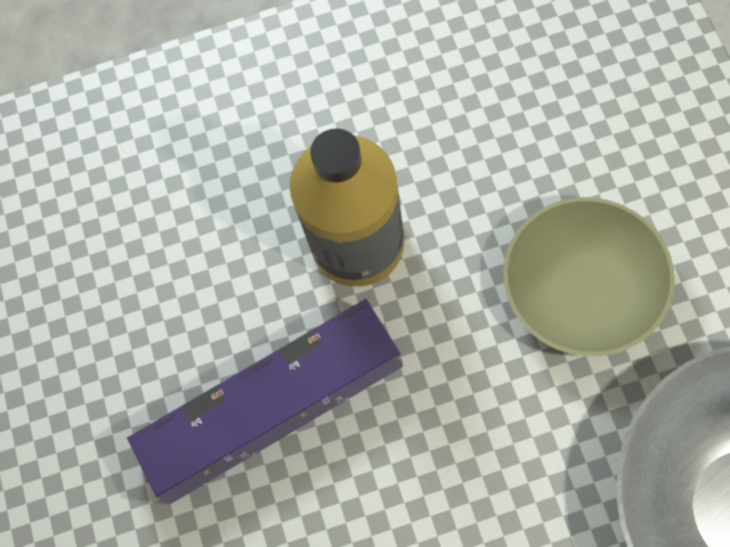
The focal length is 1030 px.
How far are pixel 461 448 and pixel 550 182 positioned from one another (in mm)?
208

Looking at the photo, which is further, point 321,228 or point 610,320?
point 610,320

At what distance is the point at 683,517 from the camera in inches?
26.33

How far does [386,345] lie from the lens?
2.265 feet

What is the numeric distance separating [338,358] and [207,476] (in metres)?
0.119

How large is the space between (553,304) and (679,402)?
0.109 metres

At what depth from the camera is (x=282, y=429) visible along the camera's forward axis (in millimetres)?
692

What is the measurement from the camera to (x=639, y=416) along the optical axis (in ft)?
2.092

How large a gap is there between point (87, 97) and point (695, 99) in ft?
1.541

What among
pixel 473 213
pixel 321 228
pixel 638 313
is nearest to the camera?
pixel 321 228

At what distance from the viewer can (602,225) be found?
0.730 metres

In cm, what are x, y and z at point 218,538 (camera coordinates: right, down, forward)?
(-9.9, 17.8, 69.4)

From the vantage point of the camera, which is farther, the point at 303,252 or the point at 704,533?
the point at 303,252

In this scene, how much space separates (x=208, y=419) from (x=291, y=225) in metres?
0.164

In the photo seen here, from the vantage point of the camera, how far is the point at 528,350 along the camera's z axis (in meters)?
0.720

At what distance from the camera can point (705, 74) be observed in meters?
0.780

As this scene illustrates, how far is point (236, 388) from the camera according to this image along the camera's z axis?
0.689 m

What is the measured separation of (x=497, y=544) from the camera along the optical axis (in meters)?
0.678

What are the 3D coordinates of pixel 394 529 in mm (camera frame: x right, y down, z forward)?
(19, 170, 687)

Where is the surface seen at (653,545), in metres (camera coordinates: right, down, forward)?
(0.181, 0.171, 0.649)

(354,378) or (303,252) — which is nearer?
(354,378)

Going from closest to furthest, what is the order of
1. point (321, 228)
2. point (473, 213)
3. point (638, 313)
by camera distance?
point (321, 228) < point (638, 313) < point (473, 213)

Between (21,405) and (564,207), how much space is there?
41.0 centimetres
